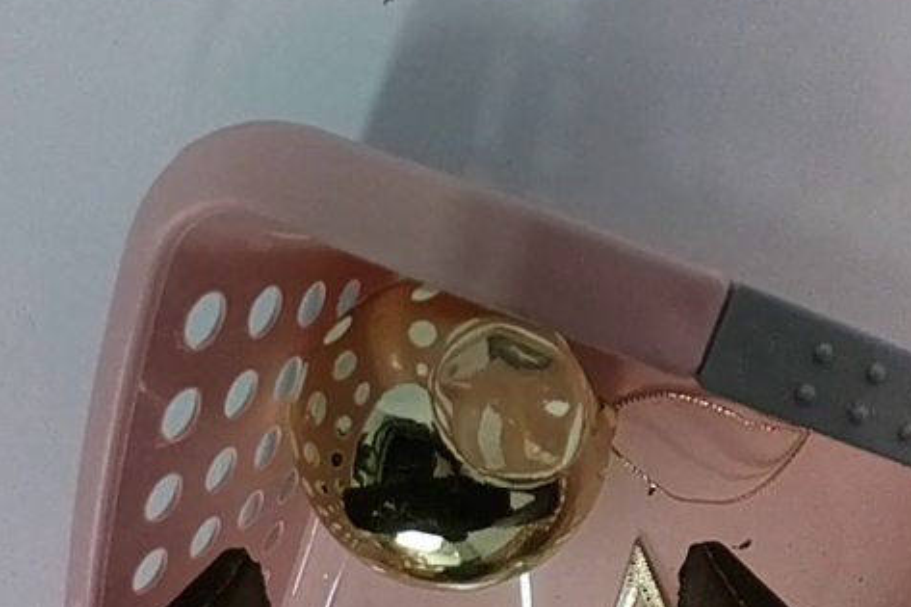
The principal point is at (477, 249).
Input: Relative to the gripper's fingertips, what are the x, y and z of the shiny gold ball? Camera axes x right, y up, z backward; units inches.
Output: (-0.1, 1.0, -0.1)
